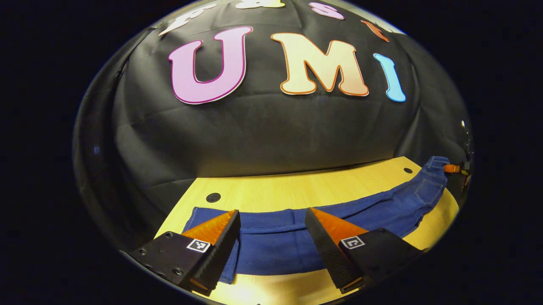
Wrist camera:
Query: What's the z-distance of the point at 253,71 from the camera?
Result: 32.0 cm
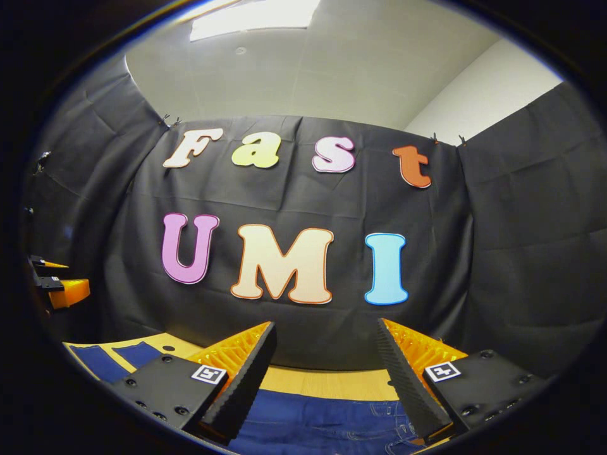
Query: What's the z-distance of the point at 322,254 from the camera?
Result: 67.5 cm
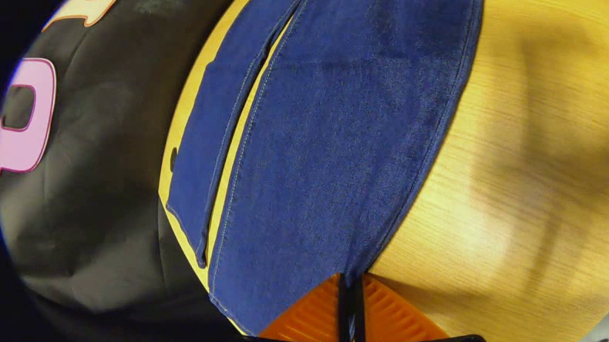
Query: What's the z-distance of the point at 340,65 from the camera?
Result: 16.1 cm
